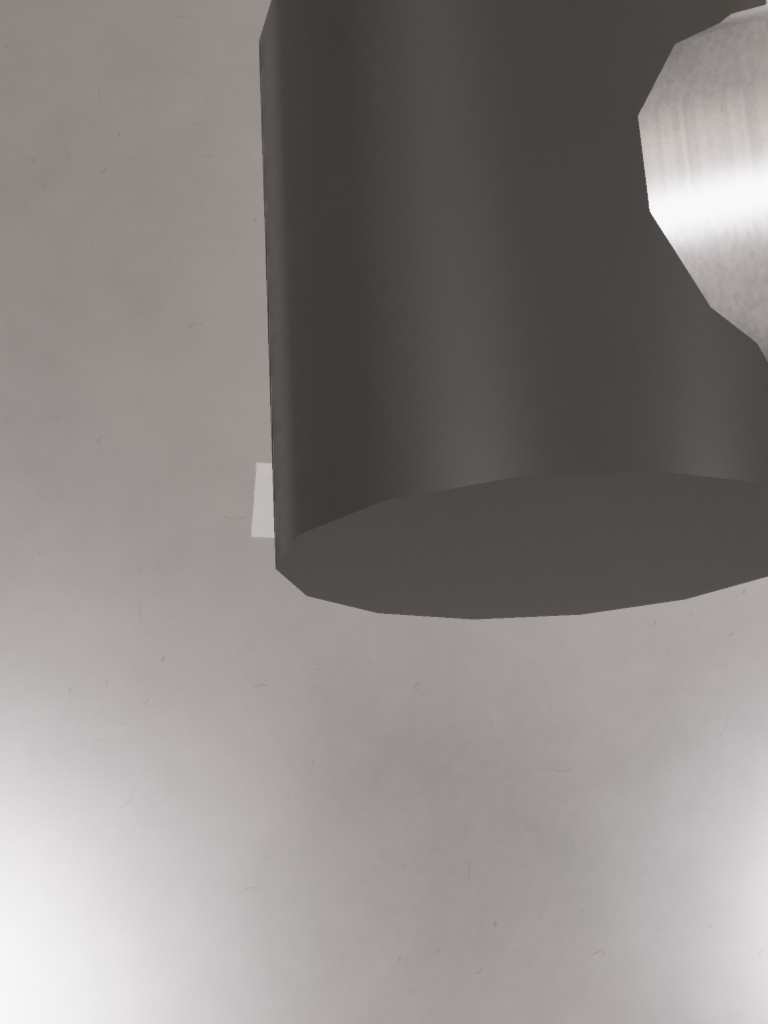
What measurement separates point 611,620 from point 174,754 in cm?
22.9

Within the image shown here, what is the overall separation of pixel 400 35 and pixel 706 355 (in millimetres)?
82

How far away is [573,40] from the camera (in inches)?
11.94

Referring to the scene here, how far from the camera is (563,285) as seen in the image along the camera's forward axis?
29.0 centimetres

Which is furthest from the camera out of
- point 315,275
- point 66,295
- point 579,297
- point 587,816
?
point 66,295

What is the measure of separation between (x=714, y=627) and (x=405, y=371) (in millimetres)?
596

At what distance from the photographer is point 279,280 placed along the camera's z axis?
33.1cm

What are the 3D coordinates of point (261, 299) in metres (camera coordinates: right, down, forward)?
(-0.065, -0.114, 0.911)

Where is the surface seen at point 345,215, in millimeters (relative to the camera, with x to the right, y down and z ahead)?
(-7, -54, 310)

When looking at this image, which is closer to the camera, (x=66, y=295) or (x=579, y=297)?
(x=579, y=297)

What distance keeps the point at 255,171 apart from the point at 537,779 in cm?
36.2

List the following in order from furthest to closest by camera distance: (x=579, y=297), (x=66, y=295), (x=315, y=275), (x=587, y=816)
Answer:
(x=66, y=295)
(x=587, y=816)
(x=315, y=275)
(x=579, y=297)

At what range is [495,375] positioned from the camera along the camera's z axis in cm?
28.6

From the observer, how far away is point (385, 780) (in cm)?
83.8

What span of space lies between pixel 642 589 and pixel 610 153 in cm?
10.2

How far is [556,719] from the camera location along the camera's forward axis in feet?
2.779

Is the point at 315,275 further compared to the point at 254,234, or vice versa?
the point at 254,234

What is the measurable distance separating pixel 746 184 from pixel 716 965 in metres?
0.598

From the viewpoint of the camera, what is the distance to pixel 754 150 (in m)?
0.290

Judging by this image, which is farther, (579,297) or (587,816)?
(587,816)

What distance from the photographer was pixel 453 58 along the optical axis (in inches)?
12.00

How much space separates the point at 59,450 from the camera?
2.908 ft

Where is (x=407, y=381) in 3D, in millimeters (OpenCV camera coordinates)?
(4, -22, 293)
